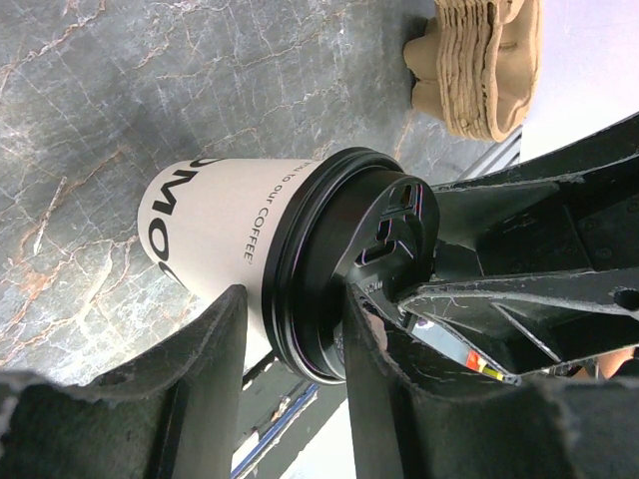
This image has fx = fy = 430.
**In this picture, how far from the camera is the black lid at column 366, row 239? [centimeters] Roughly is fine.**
~14 centimeters.

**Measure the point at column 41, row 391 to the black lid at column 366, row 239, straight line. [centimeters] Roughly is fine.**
~12 centimeters.

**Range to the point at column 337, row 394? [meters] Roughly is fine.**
~0.40 meters.

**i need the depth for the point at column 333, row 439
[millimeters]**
~420 millimeters.

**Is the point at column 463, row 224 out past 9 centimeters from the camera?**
Yes.

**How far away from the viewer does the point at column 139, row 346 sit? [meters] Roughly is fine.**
~0.22 meters.

